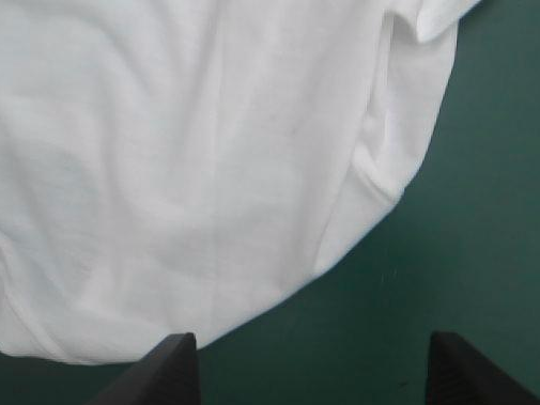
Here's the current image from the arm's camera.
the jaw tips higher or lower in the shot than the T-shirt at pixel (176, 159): lower
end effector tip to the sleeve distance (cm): 18.1
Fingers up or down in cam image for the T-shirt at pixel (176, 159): up
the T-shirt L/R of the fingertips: left
